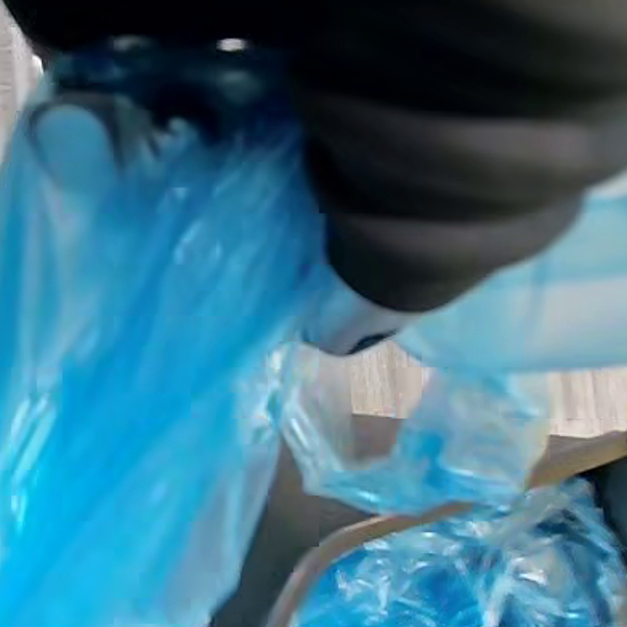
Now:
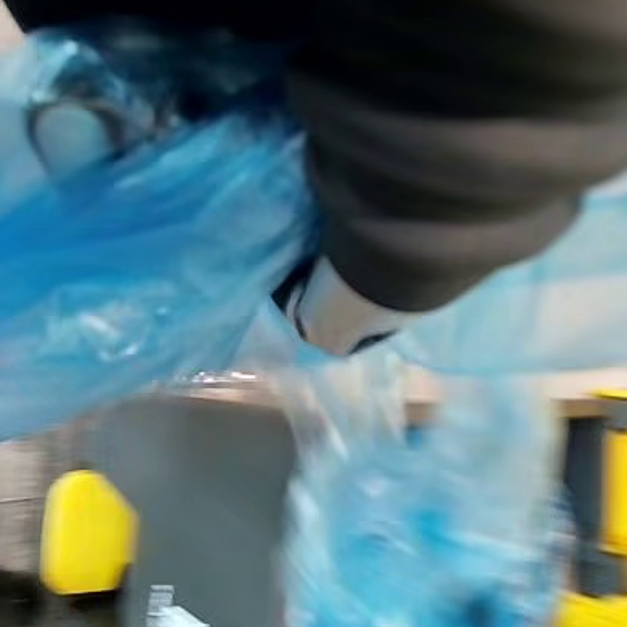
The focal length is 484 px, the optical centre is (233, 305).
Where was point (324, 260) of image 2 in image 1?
on the gripper
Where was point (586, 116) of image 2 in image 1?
on the gripper
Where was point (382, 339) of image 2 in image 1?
on the gripper
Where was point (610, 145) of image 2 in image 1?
on the gripper
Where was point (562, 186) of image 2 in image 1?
on the gripper
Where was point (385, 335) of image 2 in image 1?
on the gripper
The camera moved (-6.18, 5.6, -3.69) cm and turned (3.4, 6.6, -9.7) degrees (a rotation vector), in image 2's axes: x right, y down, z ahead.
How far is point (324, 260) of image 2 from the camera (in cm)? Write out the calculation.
Match in image 1: it moves with the camera, so can't triangulate
Depth by eye: about 8.5 cm
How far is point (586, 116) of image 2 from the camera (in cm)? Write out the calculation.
Match in image 1: it moves with the camera, so can't triangulate
Depth by eye: about 5.0 cm
